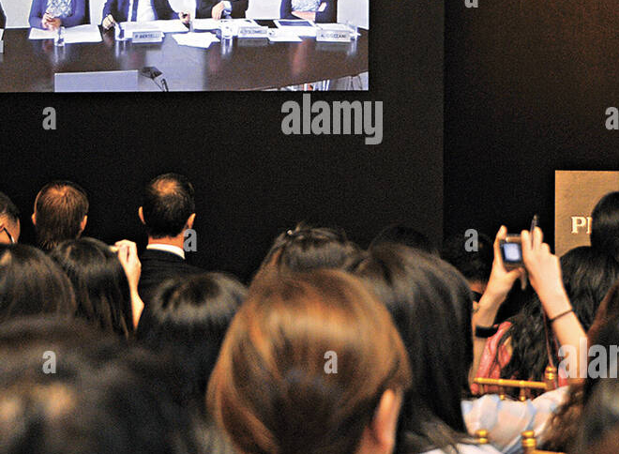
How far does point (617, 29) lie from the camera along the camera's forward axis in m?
6.64

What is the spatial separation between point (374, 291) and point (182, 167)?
4759 mm

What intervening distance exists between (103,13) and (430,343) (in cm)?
511

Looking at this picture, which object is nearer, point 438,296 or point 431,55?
point 438,296

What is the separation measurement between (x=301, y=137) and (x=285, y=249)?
3681 mm

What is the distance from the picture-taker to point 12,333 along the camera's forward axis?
830mm

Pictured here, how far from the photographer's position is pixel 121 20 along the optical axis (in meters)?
6.67

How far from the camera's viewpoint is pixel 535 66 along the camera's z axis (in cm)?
679

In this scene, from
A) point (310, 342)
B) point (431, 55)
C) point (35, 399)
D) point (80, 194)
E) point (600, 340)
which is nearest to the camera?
point (35, 399)

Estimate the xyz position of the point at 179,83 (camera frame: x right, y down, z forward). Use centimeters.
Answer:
(-75, -83, 663)

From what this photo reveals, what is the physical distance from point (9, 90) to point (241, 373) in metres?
5.68

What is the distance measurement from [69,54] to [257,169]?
1.30 metres

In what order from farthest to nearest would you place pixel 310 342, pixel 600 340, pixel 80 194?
pixel 80 194 → pixel 600 340 → pixel 310 342

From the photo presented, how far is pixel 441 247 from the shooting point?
645 centimetres

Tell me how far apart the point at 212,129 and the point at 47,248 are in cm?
217

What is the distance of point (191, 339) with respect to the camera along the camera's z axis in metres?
2.18

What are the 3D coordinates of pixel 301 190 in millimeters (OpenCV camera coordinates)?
(-46, -209, 6614)

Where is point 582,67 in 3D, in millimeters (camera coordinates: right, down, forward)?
(1613, -943, 6709)

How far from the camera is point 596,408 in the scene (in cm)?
157

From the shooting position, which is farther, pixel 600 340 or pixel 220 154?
pixel 220 154

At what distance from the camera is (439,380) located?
6.33 ft

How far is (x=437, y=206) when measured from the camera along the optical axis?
21.2 feet

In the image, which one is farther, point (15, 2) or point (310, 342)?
point (15, 2)
